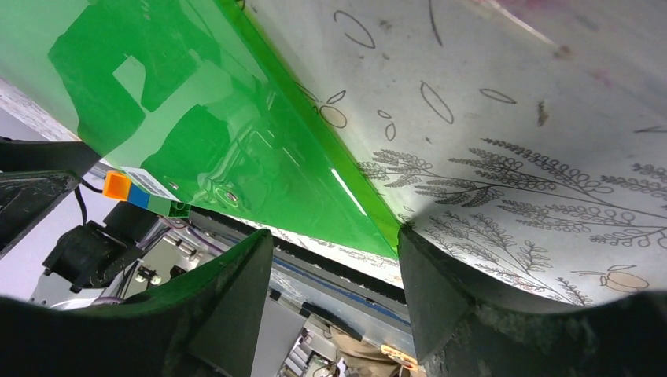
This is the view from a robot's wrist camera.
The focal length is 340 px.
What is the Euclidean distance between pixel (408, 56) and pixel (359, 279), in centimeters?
Around 24.6 cm, point to point.
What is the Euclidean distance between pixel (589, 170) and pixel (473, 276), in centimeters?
Around 3.7 cm, point to point.
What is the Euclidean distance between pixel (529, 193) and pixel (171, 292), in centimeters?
Around 9.2 cm, point to point.
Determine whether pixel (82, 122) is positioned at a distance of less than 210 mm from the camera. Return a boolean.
false
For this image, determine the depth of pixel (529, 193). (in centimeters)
Around 8.8 cm.
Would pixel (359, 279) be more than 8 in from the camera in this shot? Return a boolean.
true
